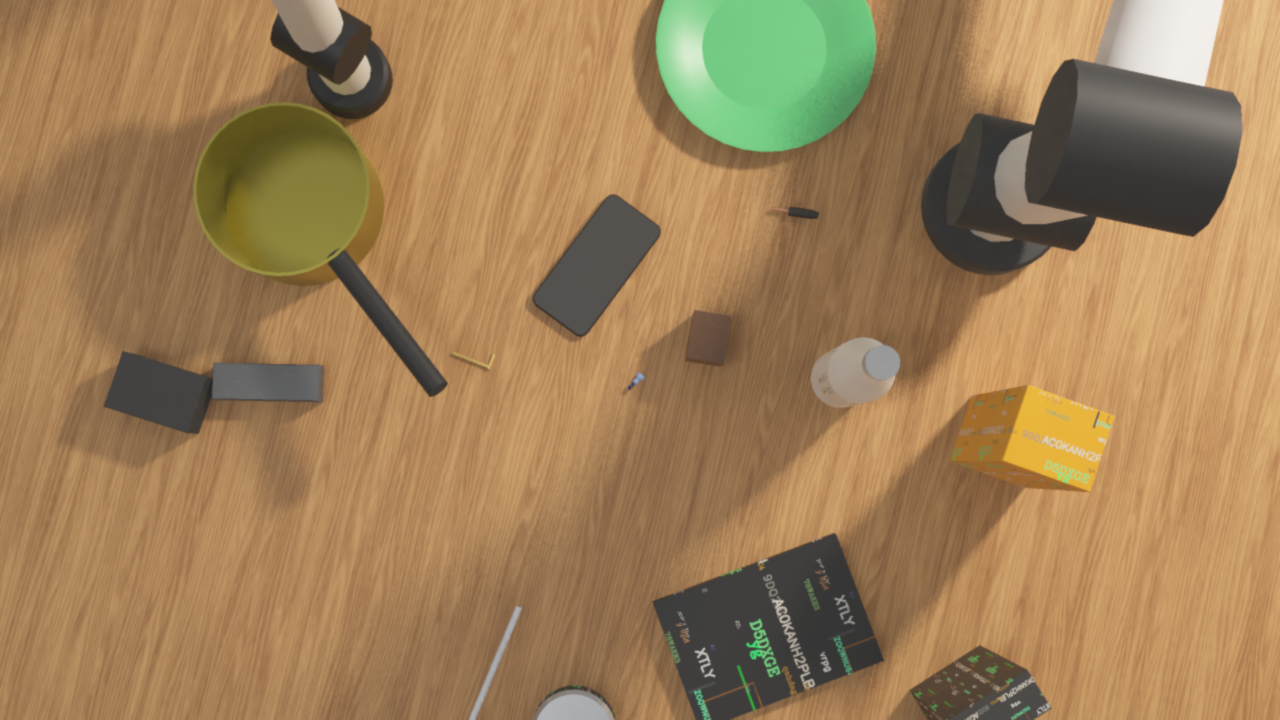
[INFO] farthest of the plate at column 766, row 66 and the bottle at column 855, row 373: the plate
[INFO] nearer to lens (the pot at column 300, row 210 / the box at column 1033, row 439): the box
[INFO] Distance (the plate at column 766, row 66, the box at column 1033, row 439): 49cm
